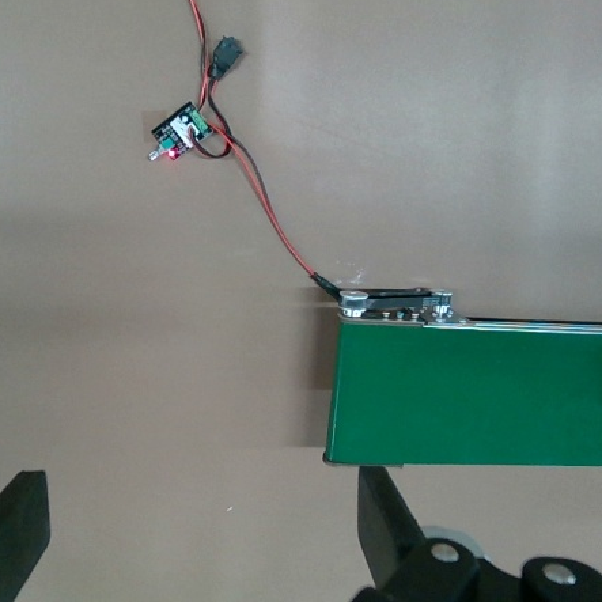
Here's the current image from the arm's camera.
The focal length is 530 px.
Judging by the wrist camera, the tool tip reaches alignment with the small circuit board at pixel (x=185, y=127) by moving up.
For the fingertips to be even with the small circuit board, the arm must advance 14 inches.
The small circuit board lies to the gripper's left.
